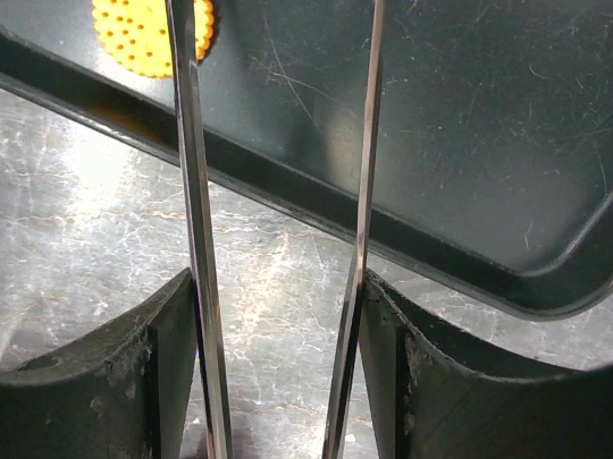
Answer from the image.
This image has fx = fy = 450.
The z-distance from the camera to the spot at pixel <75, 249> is 223 mm.
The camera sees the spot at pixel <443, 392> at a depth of 71 mm.
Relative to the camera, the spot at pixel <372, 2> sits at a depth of 191 mm.
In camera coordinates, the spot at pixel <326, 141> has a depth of 213 mm.
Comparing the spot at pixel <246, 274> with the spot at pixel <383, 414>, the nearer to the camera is the spot at pixel <383, 414>.
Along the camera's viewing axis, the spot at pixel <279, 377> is 265 mm out.
